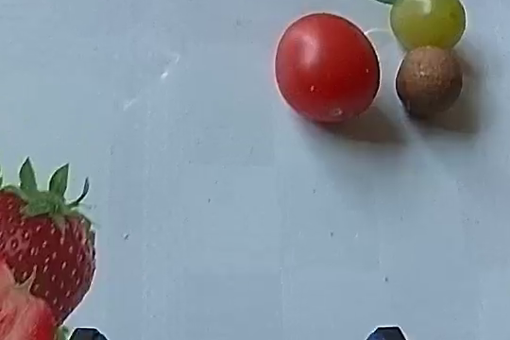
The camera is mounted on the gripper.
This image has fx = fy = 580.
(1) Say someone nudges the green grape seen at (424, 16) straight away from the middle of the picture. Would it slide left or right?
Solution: right
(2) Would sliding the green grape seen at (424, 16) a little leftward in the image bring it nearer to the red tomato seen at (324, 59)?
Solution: yes
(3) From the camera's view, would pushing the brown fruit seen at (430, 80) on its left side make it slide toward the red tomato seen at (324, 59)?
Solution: no
